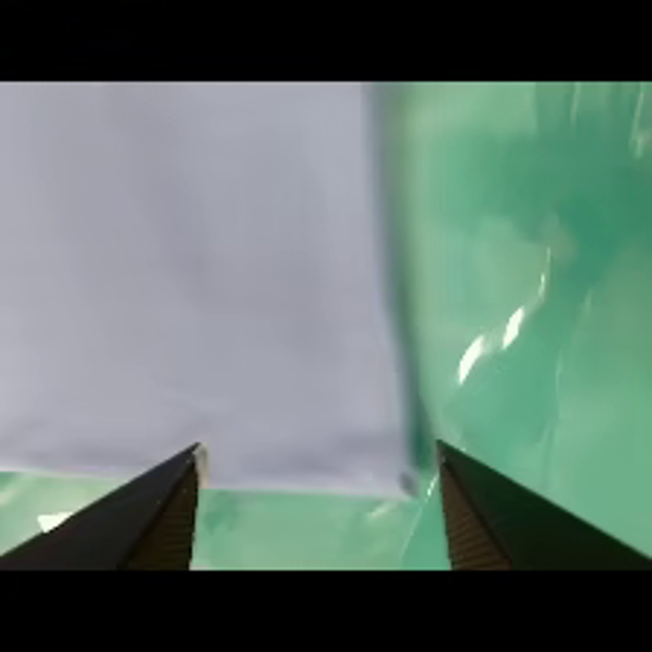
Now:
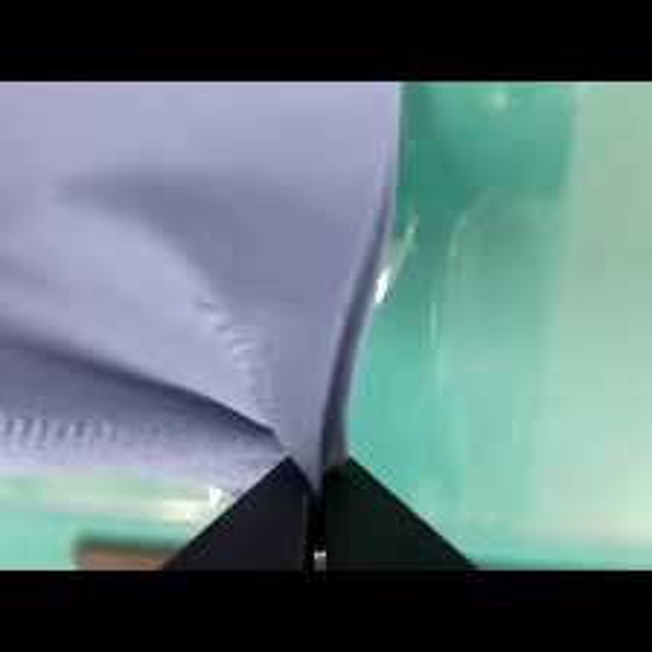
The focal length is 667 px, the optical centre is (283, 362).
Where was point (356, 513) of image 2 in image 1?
on the gripper
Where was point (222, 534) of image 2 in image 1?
on the gripper
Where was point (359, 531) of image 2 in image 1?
on the gripper
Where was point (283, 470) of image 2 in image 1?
on the gripper
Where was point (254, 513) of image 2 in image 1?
on the gripper
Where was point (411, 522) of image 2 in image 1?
on the gripper
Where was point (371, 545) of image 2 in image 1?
on the gripper
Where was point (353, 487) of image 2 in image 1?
on the gripper
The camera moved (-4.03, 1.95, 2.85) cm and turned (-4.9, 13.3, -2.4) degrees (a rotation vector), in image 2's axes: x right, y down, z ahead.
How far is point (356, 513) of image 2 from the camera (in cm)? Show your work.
Same point in image 1: it moves with the camera, so can't triangulate
Estimated depth ≈ 12.5 cm
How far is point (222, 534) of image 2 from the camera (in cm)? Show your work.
Same point in image 1: it moves with the camera, so can't triangulate
Estimated depth ≈ 11.6 cm
